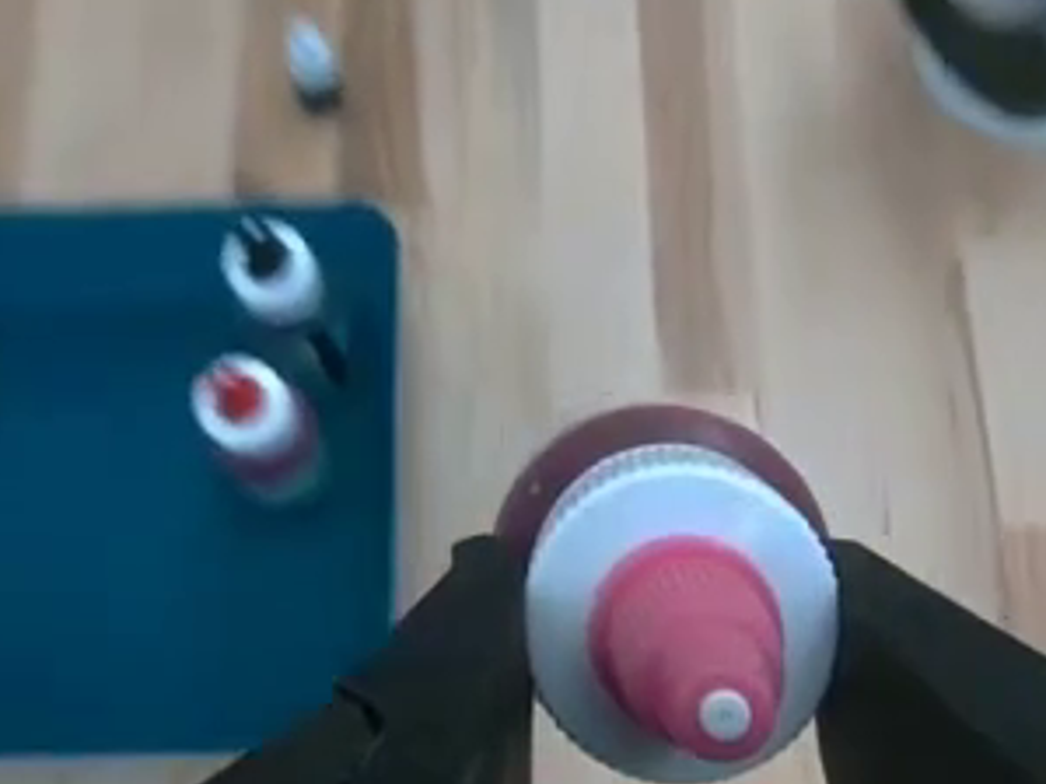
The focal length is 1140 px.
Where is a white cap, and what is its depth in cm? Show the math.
Position in the image: (281, 295)
Endpoints: (236, 294), (314, 255)
Size in pixels = sqrt((314 - 236)**2 + (294 - 255)**2) = 87 px
Real size ~ 2.7 cm
Distance = focal length * real size / size in pixels = 1140 * 2.7 / 87 = 35.4 cm
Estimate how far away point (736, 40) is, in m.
0.505
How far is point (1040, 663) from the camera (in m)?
0.078
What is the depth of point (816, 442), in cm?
45.2
